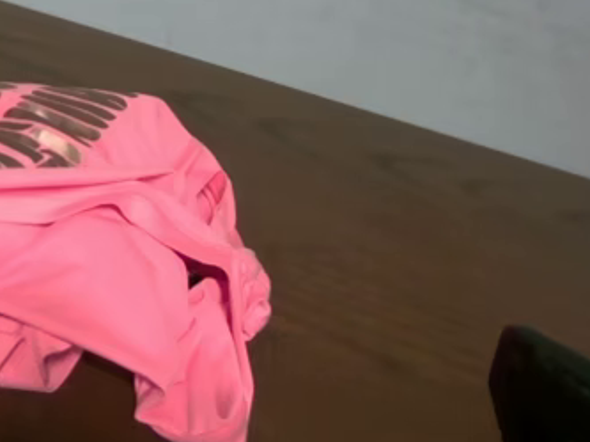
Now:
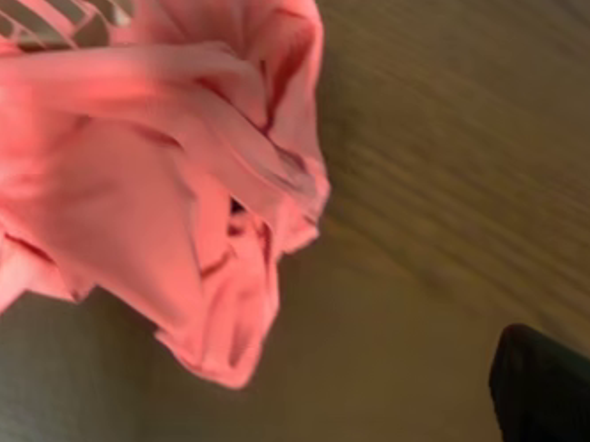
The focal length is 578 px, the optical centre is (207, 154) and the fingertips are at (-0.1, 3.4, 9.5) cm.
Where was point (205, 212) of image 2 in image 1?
[168, 280]
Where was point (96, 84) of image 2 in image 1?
[60, 185]
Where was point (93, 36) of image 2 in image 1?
[51, 166]
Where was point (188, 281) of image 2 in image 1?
[165, 338]
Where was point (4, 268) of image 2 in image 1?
out of view
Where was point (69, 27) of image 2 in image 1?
[31, 163]
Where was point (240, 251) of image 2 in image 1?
[205, 319]
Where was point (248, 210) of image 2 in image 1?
[204, 277]
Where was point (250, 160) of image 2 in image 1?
[198, 236]
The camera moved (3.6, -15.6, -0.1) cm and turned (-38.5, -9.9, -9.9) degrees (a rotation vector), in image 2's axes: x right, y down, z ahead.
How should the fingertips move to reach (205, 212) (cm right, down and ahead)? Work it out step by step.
Match in image 1: (168, 280)
Lens distortion: small
With the camera's turn undone = (168, 280) rotated by (38.5, 9.9, 9.9) degrees = (287, -130)
Disparity in y = -130 - 212 = -342 px
Pixels from centre = -130 - 154 = -284 px
Depth = (focal length × move down - pixels from centre × move ahead) / disparity = (578 × (-15.6) - (-284) × (-0.1)) / (-342) = (-9016.8 - 28.4) / (-342) = -9045.2 / (-342) = 26.4 cm
Right of the camera = (x - centre x) × depth / focal length = (205 - 207) × 26.4 / 578 = -0.1 cm
Down from the camera = (y - centre y) × depth / focal length = (212 - 154) × 26.4 / 578 = 2.6 cm
From the fingertips = (right, down, depth) - fingertips = (-0.1, 2.6, 26.4) - (-0.1, 3.4, 9.5) = (0.0, -0.8, 16.9) cm
Would closing now pinch that exact spot? no
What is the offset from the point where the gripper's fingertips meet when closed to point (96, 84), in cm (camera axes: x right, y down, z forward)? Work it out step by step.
Match in image 1: (60, 185)
Lens distortion: small
With the camera's turn undone = (60, 185) rotated by (38.5, 9.9, 9.9) degrees = (180, -275)
Disparity in y = -275 - 84 = -359 px
Pixels from centre = -275 - 154 = -429 px
Depth = (focal length × move down - pixels from centre × move ahead) / disparity = (578 × (-15.6) - (-429) × (-0.1)) / (-359) = (-9016.8 - 42.9) / (-359) = -9059.7 / (-359) = 25.2 cm
Right of the camera = (x - centre x) × depth / focal length = (96 - 207) × 25.2 / 578 = -4.8 cm
Down from the camera = (y - centre y) × depth / focal length = (84 - 154) × 25.2 / 578 = -3.1 cm
From the fingertips = (right, down, depth) - fingertips = (-4.8, -3.1, 25.2) - (-0.1, 3.4, 9.5) = (-4.7, -6.5, 15.7) cm
Would closing now pinch that exact spot? no
